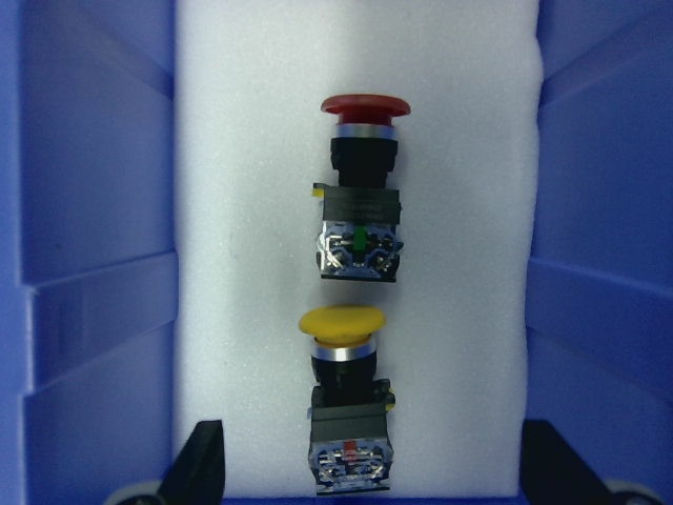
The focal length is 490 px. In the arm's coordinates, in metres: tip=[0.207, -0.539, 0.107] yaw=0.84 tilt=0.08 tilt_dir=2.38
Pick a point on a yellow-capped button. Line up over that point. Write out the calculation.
Yellow-capped button: at (342, 400)
Where the gripper would land: (368, 382)
Gap right in the image ~ -0.012 m
Gap up in the image ~ -0.008 m
Image right, in the arm's axes = (cos(yaw), sin(yaw)) = (cos(0.84), sin(0.84)) = (0.667, 0.745)
Image up, in the arm's axes = (-sin(yaw), cos(yaw)) = (-0.745, 0.667)
Move = gap right * image right + gap up * image up = -0.012 * (0.667, 0.745) + (-0.008) * (-0.745, 0.667) = (-0.002, -0.014) m
Target = tip + move = (0.207, -0.539) + (-0.002, -0.014) = (0.205, -0.553) m
Length of the move = sqrt((-0.002)**2 + (-0.014)**2) = 0.014 m
Lined up already (within 0.02 m)? 0.014 < 0.02, so yes
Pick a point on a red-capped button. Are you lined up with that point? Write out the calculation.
Red-capped button: at (364, 210)
Where the gripper would land: (368, 382)
Gap right in the image ~ 0.000 m
Gap up in the image ~ 0.074 m
Image right, in the arm's axes = (cos(yaw), sin(yaw)) = (cos(0.84), sin(0.84)) = (0.667, 0.745)
Image up, in the arm's axes = (-sin(yaw), cos(yaw)) = (-0.745, 0.667)
Move = gap right * image right + gap up * image up = 0.000 * (0.667, 0.745) + 0.074 * (-0.745, 0.667) = (-0.055, 0.049) m
Target = tip + move = (0.207, -0.539) + (-0.055, 0.049) = (0.152, -0.490) m
Length of the move = sqrt((-0.055)**2 + 0.049**2) = 0.074 m
Lined up (within 0.02 m)? 0.074 >= 0.02, so no
